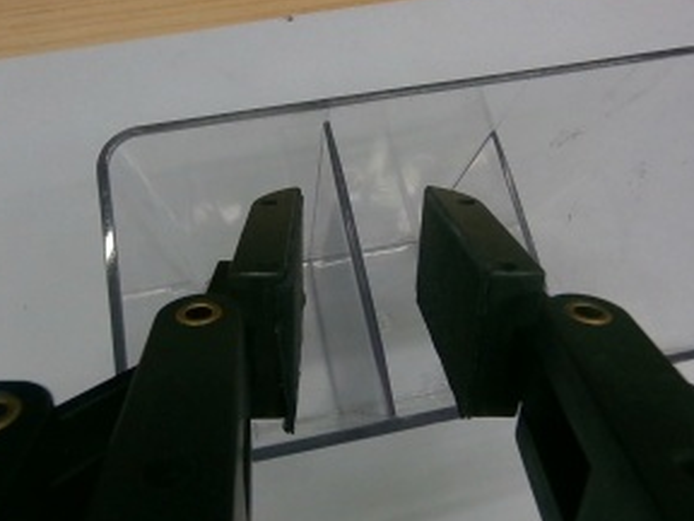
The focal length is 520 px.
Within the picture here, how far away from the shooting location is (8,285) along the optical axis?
0.630ft

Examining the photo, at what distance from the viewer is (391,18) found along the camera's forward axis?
24.6 cm

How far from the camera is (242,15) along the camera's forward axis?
241mm

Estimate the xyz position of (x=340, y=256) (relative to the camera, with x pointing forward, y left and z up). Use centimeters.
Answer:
(20.5, 0.3, 0.1)

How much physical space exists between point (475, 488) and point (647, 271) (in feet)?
0.369

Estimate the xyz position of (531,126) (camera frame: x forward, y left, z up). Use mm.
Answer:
(233, -81, 59)

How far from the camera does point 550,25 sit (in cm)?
25.1

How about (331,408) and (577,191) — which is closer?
(331,408)

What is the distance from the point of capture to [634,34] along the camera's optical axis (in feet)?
0.832

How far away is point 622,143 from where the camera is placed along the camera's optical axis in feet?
0.771

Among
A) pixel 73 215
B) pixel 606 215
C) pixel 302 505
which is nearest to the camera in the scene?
pixel 302 505

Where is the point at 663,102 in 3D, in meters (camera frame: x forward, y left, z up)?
(0.244, -0.145, 0.072)

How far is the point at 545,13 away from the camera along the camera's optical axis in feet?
0.831

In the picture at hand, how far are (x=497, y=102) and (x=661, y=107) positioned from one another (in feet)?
0.252

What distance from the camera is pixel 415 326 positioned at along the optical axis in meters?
0.200

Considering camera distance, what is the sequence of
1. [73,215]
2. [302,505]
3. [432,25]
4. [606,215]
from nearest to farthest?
[302,505] < [73,215] < [606,215] < [432,25]

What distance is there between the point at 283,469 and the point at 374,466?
0.105 ft

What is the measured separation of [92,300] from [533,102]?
20.4 centimetres

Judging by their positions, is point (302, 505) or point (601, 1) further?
point (601, 1)

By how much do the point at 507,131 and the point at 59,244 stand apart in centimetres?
19.2

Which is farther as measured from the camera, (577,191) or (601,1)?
(601,1)

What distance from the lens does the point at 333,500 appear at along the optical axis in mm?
181

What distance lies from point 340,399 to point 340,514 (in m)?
0.038
